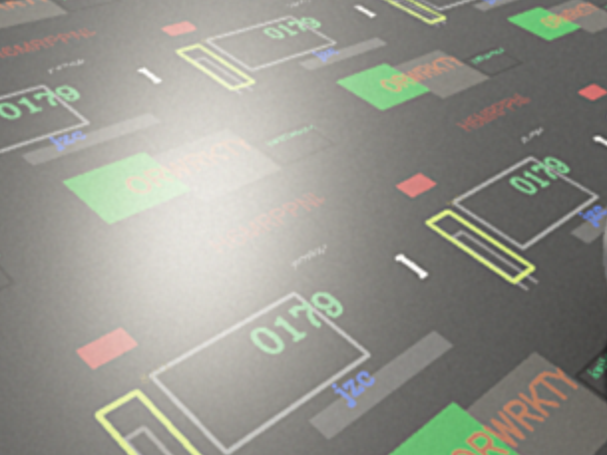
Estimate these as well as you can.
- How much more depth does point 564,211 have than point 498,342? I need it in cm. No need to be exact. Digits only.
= 8
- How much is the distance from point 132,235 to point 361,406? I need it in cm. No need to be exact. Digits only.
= 11
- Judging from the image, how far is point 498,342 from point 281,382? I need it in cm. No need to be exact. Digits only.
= 9
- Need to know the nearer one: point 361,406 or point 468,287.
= point 361,406
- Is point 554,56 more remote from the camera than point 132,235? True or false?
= true
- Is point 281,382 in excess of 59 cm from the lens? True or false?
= false
